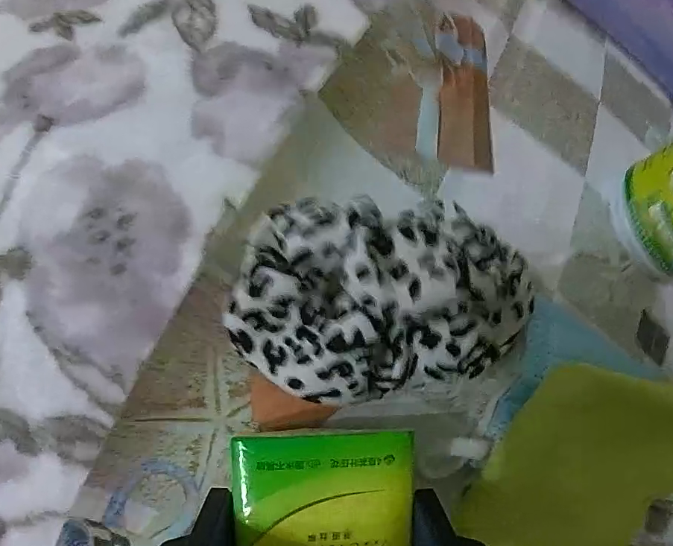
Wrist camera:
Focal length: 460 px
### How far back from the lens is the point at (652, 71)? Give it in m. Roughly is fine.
0.25 meters

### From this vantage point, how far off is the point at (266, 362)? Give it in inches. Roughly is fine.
5 inches

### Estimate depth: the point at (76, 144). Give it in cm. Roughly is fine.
15 centimeters

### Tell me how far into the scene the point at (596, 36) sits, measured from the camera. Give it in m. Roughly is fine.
0.25 meters

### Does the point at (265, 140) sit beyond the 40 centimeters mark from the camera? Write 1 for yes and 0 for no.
0

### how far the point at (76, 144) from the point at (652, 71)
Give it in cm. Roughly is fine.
35 centimeters

